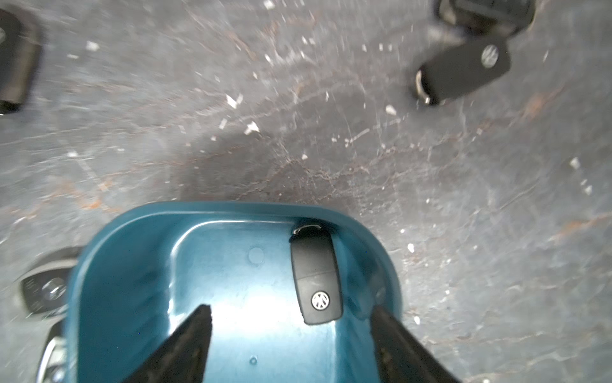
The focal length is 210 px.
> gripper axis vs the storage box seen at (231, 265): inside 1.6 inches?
no
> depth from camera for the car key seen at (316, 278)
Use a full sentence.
From the lens, the car key seen at (316, 278) is about 6.0 inches away.
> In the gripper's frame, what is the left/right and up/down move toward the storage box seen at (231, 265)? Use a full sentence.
In gripper coordinates, pointing the fingers straight at the storage box seen at (231, 265) calls for a shift of 2.0 inches left and 1.3 inches down.
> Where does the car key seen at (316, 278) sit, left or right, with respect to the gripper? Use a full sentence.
With respect to the fingers, the car key seen at (316, 278) is located on the right.
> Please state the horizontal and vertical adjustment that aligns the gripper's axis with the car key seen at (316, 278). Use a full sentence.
Aligning the claw with the car key seen at (316, 278) in the gripper's frame takes 0.6 inches right and 1.2 inches down.
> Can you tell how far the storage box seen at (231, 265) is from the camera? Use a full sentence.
The distance between the lens and the storage box seen at (231, 265) is 6.5 inches.
